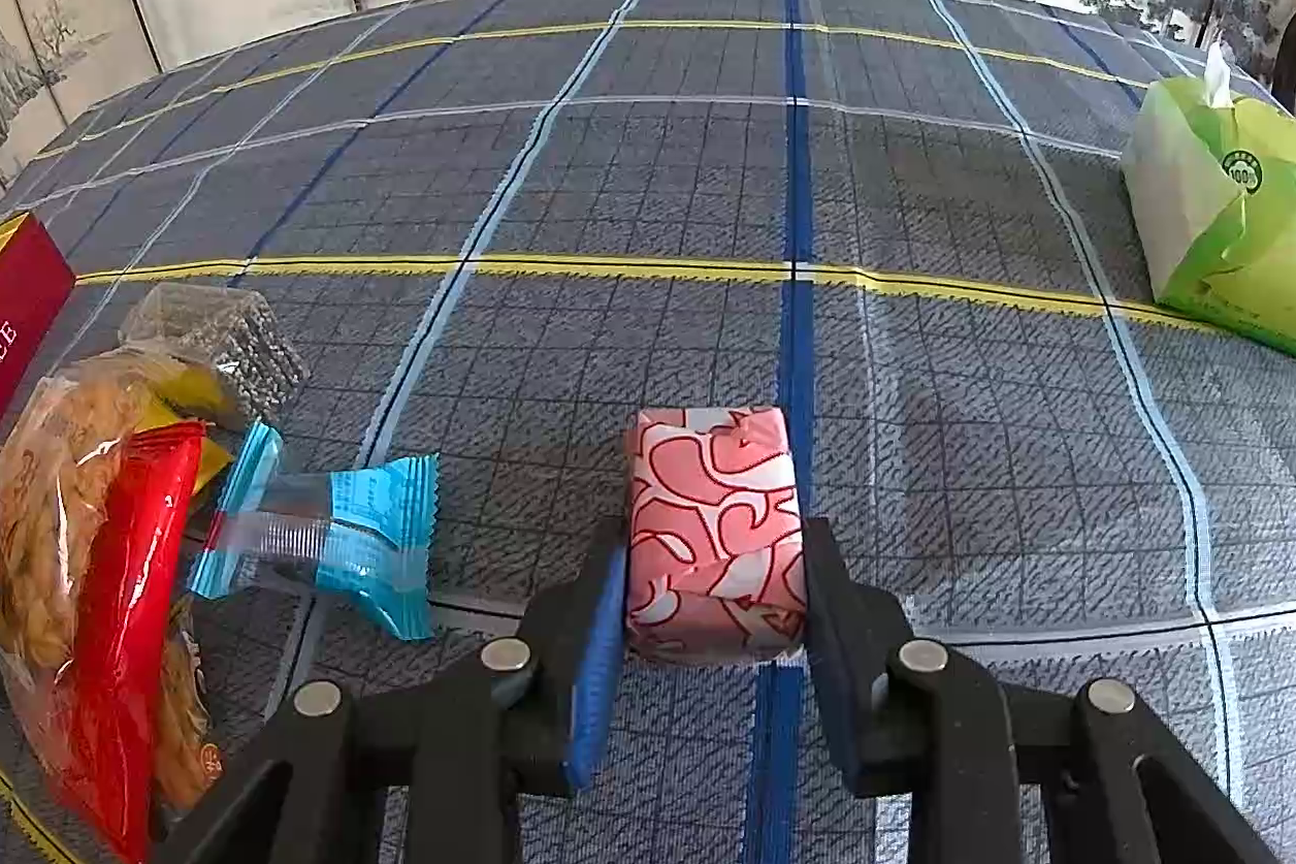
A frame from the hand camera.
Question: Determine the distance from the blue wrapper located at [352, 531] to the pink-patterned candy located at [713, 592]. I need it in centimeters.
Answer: 7.3

